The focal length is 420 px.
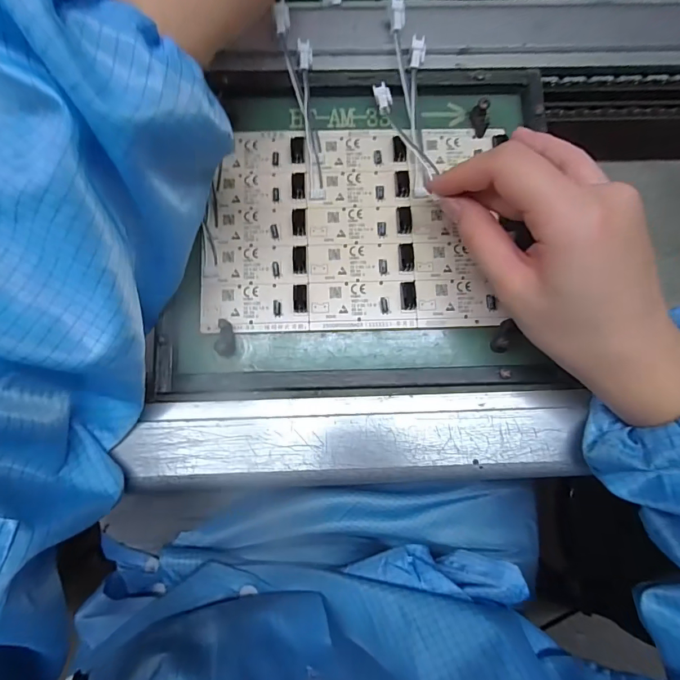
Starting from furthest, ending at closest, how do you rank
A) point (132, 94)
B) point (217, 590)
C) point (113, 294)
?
1. point (217, 590)
2. point (113, 294)
3. point (132, 94)

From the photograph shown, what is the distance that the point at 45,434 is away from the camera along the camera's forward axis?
0.638 ft

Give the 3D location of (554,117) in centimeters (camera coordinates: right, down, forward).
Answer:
(16.3, -16.8, 31.6)

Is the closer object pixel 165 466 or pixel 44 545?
pixel 44 545

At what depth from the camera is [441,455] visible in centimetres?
23.4

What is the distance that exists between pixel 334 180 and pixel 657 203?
1.051 ft

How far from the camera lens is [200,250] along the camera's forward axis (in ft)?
0.84

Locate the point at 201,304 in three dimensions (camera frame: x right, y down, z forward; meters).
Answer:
(-0.084, -0.021, 0.254)

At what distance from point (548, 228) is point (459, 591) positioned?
0.24 metres

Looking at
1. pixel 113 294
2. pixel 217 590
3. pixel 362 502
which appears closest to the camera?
pixel 113 294

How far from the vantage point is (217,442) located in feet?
0.76

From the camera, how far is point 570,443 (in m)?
0.24

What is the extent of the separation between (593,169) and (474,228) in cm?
6.9

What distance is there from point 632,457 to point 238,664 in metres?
0.23

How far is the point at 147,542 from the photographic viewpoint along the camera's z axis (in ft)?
1.35

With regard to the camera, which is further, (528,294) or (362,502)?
(362,502)

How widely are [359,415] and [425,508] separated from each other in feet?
0.82

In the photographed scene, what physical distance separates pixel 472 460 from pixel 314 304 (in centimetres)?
12.8

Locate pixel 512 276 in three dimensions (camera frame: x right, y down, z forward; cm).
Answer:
(8.1, -3.0, 19.7)

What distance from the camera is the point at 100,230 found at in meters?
0.16

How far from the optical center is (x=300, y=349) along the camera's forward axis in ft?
0.82

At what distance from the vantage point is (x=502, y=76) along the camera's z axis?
10.58 inches
